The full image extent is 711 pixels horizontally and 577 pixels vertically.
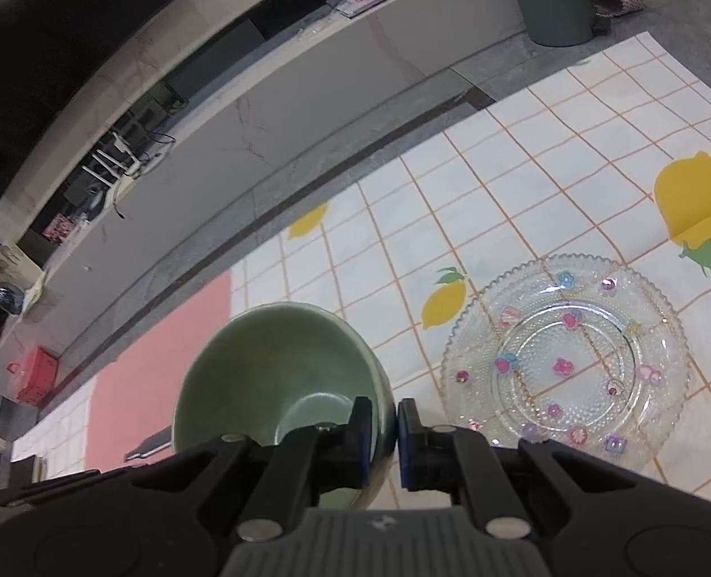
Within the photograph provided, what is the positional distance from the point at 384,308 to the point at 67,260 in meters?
1.631

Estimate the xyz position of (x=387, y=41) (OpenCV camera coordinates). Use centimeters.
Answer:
(8.7, -78.7, 117.9)

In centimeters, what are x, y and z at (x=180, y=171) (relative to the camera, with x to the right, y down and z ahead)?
(-60.3, -40.4, 132.8)

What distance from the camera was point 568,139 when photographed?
0.320 m

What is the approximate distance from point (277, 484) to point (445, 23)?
4.746ft

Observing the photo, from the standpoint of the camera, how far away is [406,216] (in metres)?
0.368

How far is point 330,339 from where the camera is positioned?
0.160 meters

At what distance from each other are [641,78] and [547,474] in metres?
0.423

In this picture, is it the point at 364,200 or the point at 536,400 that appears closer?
the point at 536,400

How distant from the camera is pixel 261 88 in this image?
47.61 inches

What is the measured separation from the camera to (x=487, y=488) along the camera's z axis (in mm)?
66

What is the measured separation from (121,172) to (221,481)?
1.695 meters

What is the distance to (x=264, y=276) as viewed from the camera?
427 millimetres

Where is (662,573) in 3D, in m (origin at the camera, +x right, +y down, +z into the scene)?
(0.040, 0.038, 0.035)

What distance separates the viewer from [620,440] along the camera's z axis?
18.8 centimetres

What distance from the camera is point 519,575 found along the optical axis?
4.2 cm

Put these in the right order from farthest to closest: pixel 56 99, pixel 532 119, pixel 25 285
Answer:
pixel 25 285, pixel 56 99, pixel 532 119

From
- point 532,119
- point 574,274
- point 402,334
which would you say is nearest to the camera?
point 574,274

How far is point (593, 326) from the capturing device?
23.0 centimetres

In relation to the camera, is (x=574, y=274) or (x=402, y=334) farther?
(x=402, y=334)

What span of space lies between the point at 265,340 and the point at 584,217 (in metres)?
0.241

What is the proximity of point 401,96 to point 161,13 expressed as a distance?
2.986ft

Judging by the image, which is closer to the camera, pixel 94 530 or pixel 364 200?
pixel 94 530
